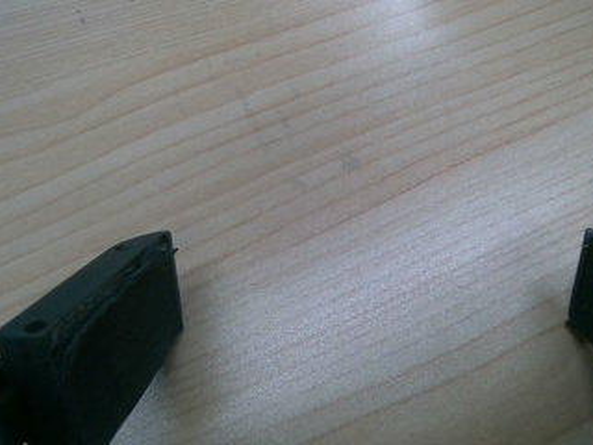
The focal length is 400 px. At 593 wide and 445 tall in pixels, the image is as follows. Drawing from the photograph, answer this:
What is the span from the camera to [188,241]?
0.110 m

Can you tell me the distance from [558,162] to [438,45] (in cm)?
5.7

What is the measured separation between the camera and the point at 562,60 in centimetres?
12.7

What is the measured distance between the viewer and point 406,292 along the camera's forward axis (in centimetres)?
9.8

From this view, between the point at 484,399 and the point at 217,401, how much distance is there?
59 millimetres

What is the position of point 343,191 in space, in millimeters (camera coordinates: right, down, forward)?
(13, -9, 112)

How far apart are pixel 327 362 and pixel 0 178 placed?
108mm

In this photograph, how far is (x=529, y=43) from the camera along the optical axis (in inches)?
5.17

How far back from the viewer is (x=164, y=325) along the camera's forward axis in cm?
8.3

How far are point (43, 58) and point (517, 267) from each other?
165 mm

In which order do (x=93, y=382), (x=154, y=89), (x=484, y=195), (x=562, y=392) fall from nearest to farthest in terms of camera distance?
(x=93, y=382)
(x=562, y=392)
(x=484, y=195)
(x=154, y=89)

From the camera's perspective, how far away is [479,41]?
0.438 feet

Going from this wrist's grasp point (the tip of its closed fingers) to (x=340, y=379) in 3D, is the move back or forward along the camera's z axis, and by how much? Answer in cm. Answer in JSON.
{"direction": "back", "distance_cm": 2.1}

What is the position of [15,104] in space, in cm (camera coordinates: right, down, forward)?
(-9.0, -3.8, 13.7)

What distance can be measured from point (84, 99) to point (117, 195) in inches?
1.60

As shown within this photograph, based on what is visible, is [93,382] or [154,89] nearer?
[93,382]

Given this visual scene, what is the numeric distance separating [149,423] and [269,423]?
2.7cm

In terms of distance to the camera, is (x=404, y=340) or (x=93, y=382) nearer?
(x=93, y=382)

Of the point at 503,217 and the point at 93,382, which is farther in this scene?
the point at 503,217

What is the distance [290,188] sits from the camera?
11.4cm

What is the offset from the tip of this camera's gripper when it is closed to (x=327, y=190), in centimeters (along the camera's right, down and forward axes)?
(-1.1, -1.7, 0.1)

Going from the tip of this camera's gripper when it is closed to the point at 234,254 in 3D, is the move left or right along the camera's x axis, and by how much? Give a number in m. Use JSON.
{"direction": "left", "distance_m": 0.036}

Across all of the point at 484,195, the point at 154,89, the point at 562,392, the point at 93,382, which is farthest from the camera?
the point at 154,89

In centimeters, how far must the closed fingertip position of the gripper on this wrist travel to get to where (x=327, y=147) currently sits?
3.2

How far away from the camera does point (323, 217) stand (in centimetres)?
10.9

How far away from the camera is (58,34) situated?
15.0 cm

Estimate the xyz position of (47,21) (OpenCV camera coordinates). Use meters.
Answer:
(-0.090, -0.073, 0.154)
